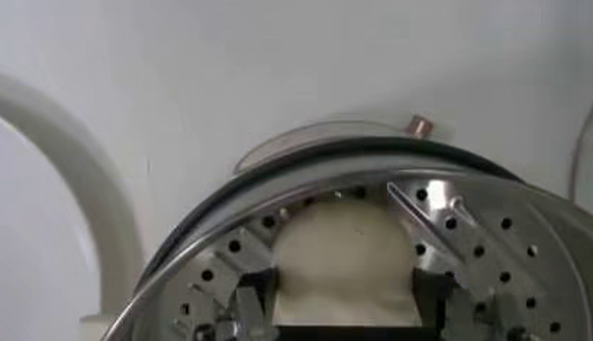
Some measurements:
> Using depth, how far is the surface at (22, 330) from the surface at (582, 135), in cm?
Looks like 51.5 cm.
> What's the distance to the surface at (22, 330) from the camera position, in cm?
Looks like 41.7 cm.
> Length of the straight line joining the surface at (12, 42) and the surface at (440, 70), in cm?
The distance is about 34.0 cm.
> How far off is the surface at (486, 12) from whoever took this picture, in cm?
Close to 39.4 cm.
